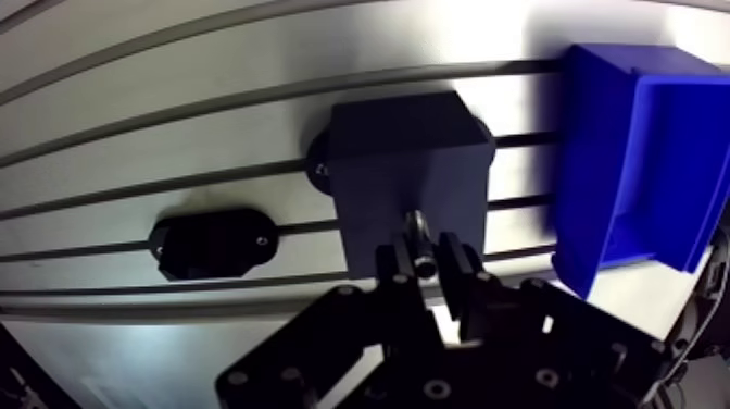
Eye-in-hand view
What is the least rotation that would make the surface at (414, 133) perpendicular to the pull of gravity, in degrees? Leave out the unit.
90

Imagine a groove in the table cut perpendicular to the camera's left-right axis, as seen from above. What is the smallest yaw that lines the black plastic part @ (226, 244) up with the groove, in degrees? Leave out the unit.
85

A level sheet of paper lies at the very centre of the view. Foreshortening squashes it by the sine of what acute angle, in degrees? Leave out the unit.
55

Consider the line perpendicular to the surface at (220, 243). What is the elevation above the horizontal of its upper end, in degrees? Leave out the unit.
57

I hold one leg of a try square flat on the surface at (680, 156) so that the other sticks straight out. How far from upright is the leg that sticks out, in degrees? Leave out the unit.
84

